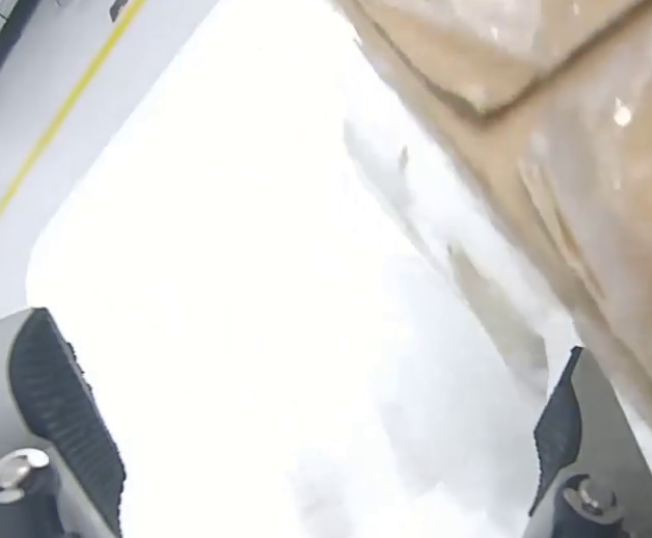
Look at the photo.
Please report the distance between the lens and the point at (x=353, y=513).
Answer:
That's 231 millimetres.
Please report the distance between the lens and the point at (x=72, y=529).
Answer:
That's 72 millimetres.
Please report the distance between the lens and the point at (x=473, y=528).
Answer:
That's 198 millimetres.
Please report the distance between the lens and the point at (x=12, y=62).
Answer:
That's 2821 millimetres.
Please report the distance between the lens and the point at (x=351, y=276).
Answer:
That's 273 millimetres.
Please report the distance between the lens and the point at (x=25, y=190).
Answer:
That's 2240 millimetres.
